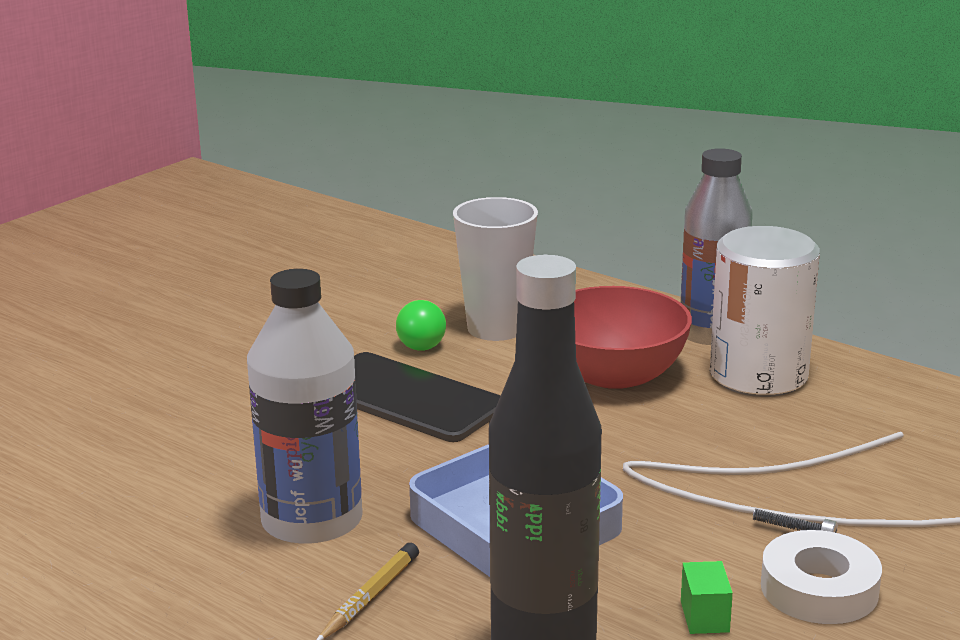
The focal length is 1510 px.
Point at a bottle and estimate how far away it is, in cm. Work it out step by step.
Position in the image: (304, 416)
Edge pixels: (294, 269), (312, 542)
Size in the image = sqrt((312 - 294)^2 + (542 - 269)^2) = 274 px
Physical size: about 17.4 cm
Distance = focal length * physical size / size in the image = 1510 * 17.4 / 274 = 95.9 cm
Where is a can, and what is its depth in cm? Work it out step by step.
Position in the image: (763, 310)
Edge pixels: (755, 395), (770, 226)
Size in the image = sqrt((770 - 755)^2 + (395 - 226)^2) = 170 px
Physical size: about 12.6 cm
Distance = focal length * physical size / size in the image = 1510 * 12.6 / 170 = 111.9 cm
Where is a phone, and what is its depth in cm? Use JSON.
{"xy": [420, 398], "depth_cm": 110.5}
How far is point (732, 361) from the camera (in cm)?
111.2
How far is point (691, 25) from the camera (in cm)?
446.9
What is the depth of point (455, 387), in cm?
112.0
